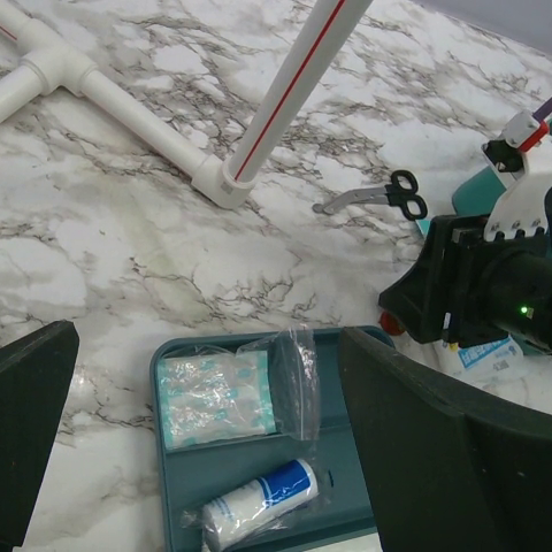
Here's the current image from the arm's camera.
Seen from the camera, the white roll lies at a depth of 30.1 centimetres.
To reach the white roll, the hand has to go right.
